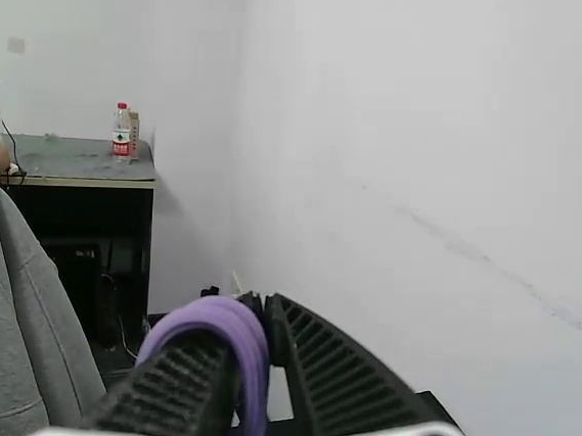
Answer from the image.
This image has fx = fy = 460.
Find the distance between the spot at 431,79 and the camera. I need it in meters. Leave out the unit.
0.728
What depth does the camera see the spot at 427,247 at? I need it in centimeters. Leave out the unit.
72.1
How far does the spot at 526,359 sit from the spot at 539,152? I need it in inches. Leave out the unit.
9.7
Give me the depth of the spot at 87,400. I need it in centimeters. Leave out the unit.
76.6
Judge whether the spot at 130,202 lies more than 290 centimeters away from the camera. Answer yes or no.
No.
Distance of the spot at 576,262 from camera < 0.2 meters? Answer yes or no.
No.
